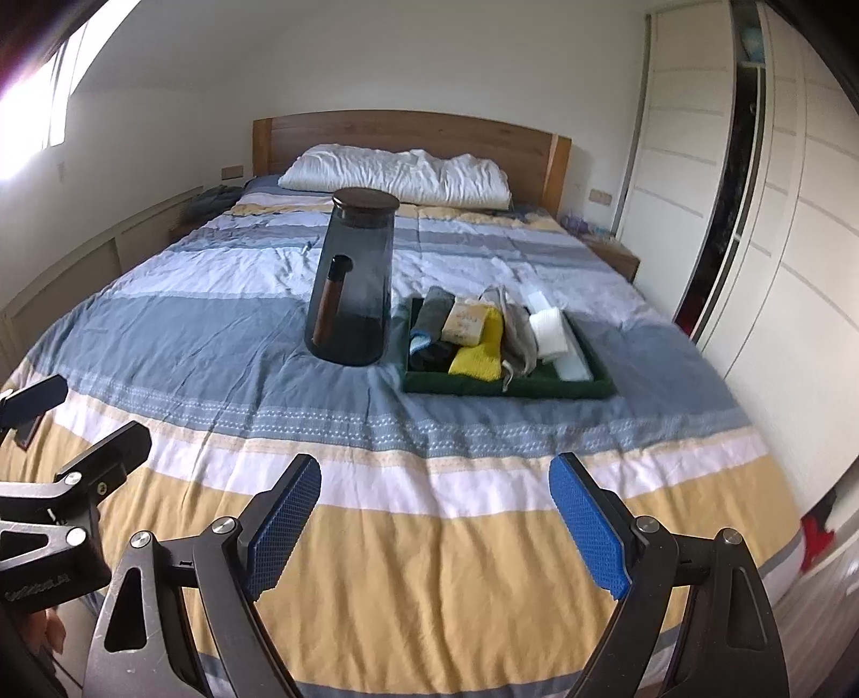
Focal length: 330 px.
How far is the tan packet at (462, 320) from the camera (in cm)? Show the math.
Real size ~ 5.3 cm
Endpoints: (448, 315), (482, 328)
Size in the image = sqrt((482 - 448)**2 + (328 - 315)**2) = 36 px
Distance = focal length * real size / size in the image = 330 * 5.3 / 36 = 48.6 cm
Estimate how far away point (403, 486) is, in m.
0.318
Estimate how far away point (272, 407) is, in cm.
37.3
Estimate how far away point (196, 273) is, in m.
0.663
